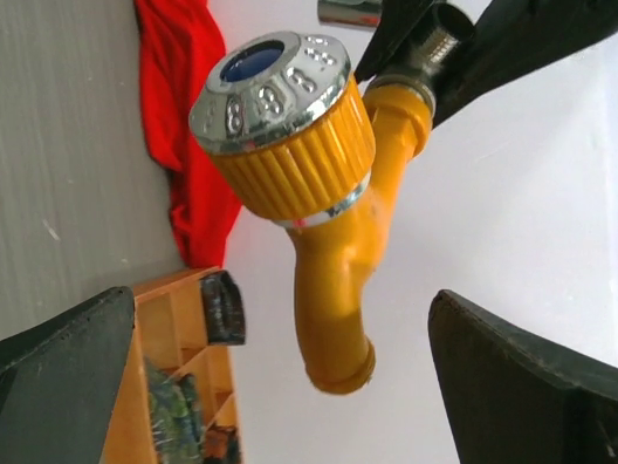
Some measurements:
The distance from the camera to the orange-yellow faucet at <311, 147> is 4.0 in.
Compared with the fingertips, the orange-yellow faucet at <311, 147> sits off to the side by 0.3 in to the right.
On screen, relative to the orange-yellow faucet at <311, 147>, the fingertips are lower.
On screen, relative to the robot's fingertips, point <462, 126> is higher.
